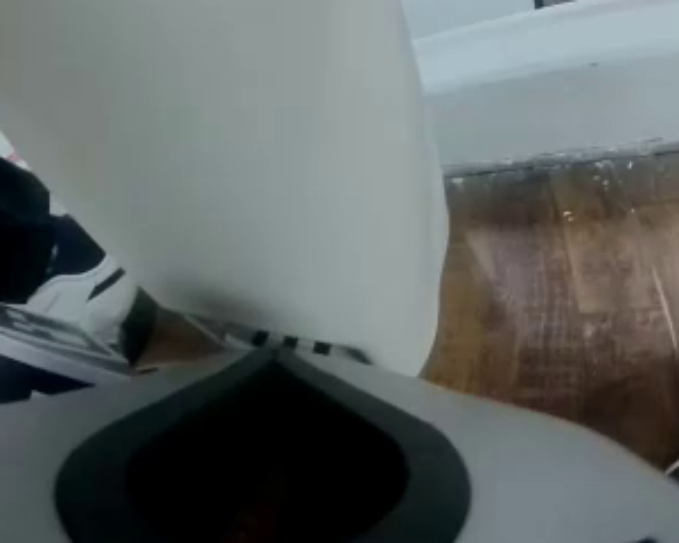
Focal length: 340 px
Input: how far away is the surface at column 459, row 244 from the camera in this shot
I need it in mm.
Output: Roughly 448 millimeters from the viewpoint.
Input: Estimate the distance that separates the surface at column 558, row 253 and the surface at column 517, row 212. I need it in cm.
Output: The distance is about 8.9 centimeters.
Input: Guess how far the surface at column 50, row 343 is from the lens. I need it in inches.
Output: 4.0 inches or so.
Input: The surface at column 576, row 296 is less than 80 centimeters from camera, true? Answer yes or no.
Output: yes
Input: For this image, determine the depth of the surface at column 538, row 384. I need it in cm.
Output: Approximately 30.2 centimeters.
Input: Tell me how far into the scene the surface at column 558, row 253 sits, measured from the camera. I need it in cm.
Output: 38.0 centimeters or so.
